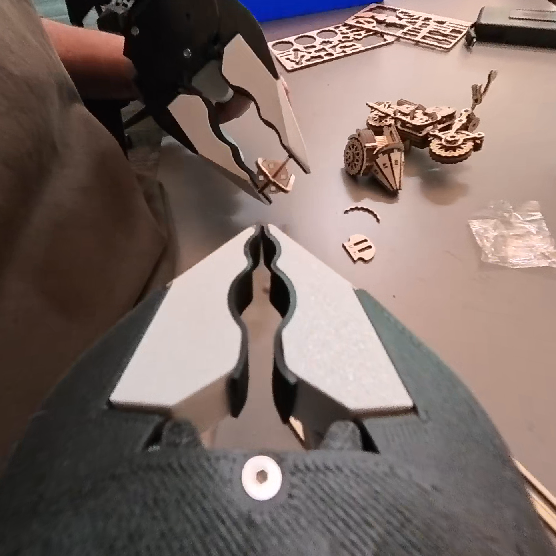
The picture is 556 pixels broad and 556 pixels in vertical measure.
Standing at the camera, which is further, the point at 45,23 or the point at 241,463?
the point at 45,23

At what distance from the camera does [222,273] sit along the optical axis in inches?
3.94

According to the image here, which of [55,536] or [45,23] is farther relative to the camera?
[45,23]

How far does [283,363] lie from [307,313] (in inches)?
0.68

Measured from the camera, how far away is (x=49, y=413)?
6.3cm

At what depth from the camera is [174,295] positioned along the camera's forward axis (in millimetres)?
91

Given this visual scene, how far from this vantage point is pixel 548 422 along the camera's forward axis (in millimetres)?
208

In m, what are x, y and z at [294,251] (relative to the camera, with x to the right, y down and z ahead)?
(0.005, -0.010, 0.113)

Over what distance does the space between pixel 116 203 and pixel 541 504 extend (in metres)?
0.315

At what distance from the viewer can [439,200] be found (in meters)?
0.299

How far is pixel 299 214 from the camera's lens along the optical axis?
29.9 centimetres

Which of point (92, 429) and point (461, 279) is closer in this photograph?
point (92, 429)

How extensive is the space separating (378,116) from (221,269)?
322mm

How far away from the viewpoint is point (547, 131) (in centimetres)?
33.6

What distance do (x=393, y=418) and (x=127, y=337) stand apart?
6.2 centimetres

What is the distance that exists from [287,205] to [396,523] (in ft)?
0.911

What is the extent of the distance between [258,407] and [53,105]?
0.238 meters

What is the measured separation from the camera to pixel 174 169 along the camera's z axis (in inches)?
13.28

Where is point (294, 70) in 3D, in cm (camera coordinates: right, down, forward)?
(2.2, -28.9, 42.7)

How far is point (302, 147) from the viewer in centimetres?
22.1

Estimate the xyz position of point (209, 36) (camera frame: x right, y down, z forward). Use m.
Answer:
(-0.046, -0.162, 0.202)
